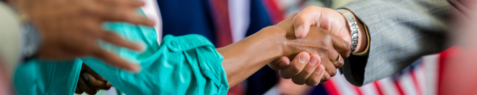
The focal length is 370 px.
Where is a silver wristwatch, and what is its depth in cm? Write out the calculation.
Pixel: (351, 27)
Endpoints: (345, 9), (356, 48)
Size in the image = √((356 - 345)² + (48 - 9)²) = 41 px
Real size ≈ 6.0 cm
Depth = focal length · real size / size in the image = 370 · 6.0 / 41 = 54.1 cm
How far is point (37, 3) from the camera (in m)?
0.29
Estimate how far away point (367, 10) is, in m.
0.56
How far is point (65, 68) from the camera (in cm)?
40.2
